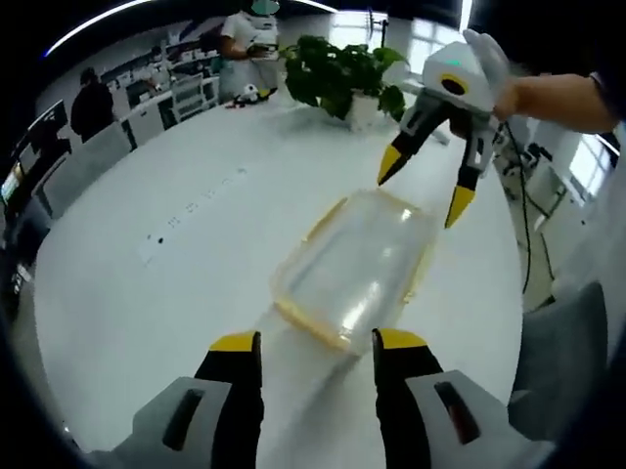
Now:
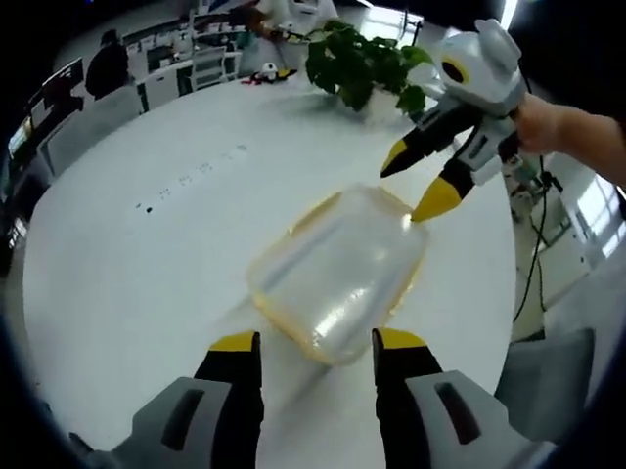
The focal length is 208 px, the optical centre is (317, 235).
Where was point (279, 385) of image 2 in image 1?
[313, 383]
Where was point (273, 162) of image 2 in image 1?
[272, 180]
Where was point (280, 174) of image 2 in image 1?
[281, 190]
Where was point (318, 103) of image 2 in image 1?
[303, 117]
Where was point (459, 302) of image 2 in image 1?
[467, 281]
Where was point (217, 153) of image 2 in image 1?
[217, 179]
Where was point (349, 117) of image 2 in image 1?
[336, 126]
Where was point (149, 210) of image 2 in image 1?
[160, 241]
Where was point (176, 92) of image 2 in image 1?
[161, 125]
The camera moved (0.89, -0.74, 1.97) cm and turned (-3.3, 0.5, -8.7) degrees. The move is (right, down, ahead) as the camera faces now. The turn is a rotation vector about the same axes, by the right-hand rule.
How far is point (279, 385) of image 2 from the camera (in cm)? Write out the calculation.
Same point in image 1: (313, 383)
Lens distortion: too large to triangulate
Estimated depth ≈ 15.8 cm
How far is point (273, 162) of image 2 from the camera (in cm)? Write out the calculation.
Same point in image 1: (272, 180)
Lens distortion: small
Without the rotation = (272, 180) rotated by (3.3, -0.5, 8.7) degrees = (279, 160)
Shift in x = 279 - 273 = 6 px, too small to triangulate
Estimated depth ≈ 33.9 cm
